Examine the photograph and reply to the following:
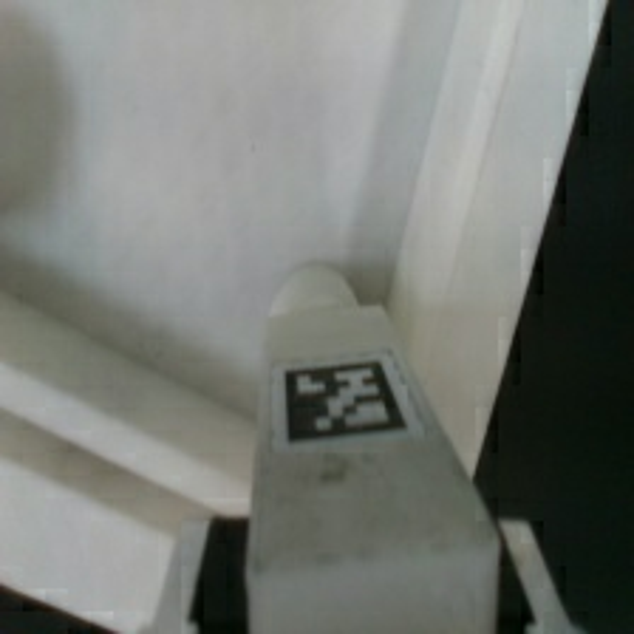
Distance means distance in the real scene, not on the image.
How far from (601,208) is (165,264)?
14.1cm

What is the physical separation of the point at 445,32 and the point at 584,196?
0.059m

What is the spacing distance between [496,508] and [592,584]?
0.048 meters

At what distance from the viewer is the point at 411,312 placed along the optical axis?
12.2 cm

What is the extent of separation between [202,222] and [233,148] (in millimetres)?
15

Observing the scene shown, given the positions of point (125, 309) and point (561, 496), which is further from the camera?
point (561, 496)

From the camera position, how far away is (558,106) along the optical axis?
4.52 inches

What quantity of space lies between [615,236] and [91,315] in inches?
6.65

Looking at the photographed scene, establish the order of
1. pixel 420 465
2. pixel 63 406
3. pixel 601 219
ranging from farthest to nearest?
pixel 601 219 → pixel 63 406 → pixel 420 465

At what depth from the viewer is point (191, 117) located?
0.127 metres

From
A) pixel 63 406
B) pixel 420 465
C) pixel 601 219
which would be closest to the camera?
pixel 420 465

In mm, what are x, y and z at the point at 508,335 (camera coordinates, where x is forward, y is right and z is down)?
(122, 51, 4)

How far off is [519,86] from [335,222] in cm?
5.4

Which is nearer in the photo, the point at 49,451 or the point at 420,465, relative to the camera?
the point at 420,465

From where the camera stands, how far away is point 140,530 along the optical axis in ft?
0.385

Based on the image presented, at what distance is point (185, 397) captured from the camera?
13.3 cm

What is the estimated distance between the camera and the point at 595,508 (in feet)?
0.555

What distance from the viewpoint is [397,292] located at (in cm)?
13.6

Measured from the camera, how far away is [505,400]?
157mm

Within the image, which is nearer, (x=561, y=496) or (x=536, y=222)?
(x=536, y=222)

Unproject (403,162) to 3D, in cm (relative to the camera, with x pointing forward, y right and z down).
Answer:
(13.7, 2.5, -2.6)

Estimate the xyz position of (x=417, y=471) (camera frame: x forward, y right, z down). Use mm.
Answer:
(68, 15, 14)

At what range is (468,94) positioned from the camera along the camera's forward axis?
0.376 feet
